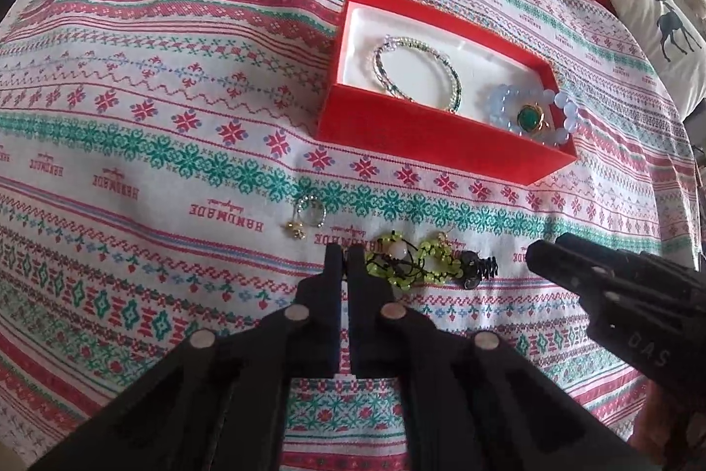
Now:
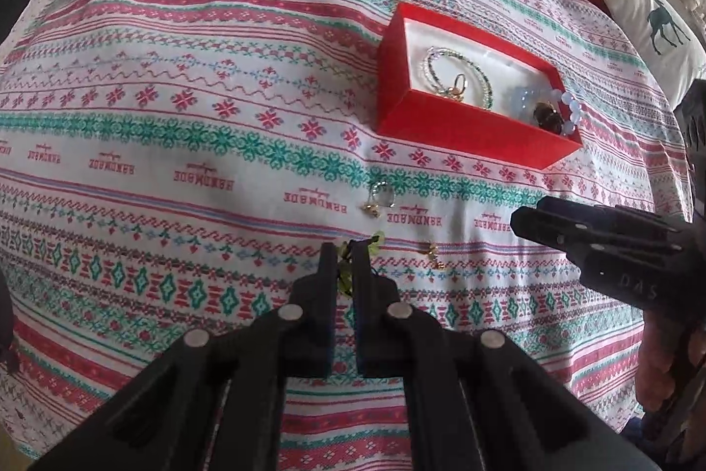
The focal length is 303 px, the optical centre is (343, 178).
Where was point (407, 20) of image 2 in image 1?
[357, 5]
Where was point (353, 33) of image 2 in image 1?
[303, 24]
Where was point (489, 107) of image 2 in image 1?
[455, 109]
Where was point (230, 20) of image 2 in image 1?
[172, 15]
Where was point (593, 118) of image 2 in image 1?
[595, 126]
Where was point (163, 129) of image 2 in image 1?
[84, 132]
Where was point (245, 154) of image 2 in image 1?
[153, 160]
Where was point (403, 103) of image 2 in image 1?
[332, 101]
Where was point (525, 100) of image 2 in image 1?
[506, 101]
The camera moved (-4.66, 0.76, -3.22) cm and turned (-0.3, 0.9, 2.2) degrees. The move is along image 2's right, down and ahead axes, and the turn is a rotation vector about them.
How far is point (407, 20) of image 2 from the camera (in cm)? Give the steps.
Same point in image 1: (357, 5)
Lens distortion: too large to triangulate
Depth by eye ≈ 21.0 cm
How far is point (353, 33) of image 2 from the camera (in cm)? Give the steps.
Same point in image 1: (303, 24)
Lens distortion: too large to triangulate
Depth by eye ≈ 23.5 cm
